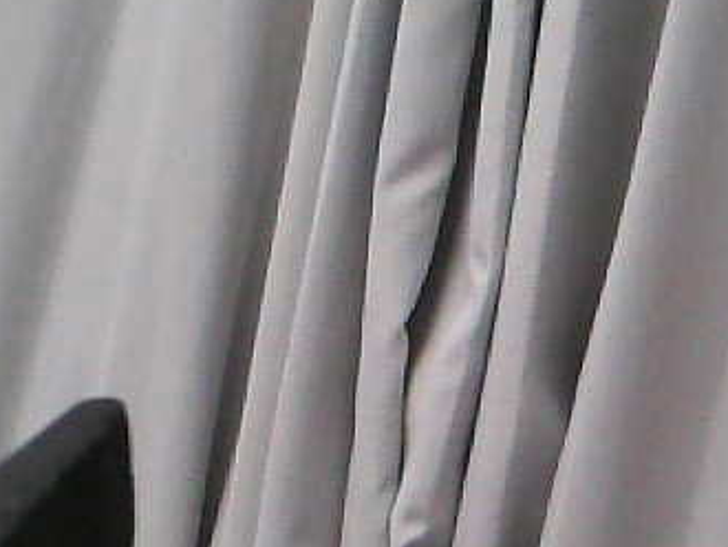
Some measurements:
Q1. Roughly how far is the spot at pixel column 186, row 3 from the spot at pixel column 640, row 54 in the actual scene in centimeters?
A1. 32.1

Q2. Roughly how far is the spot at pixel column 629, row 71 from the spot at pixel column 230, row 197 in the actual scene in centimeters?
A2. 28.9

Q3. Roughly how far is the spot at pixel column 215, row 31 from the spot at pixel column 129, row 340 in the actual scene in centimeters?
A3. 22.1

Q4. distance from camera to the spot at pixel column 186, row 3 in centimeters?
A4. 75.7

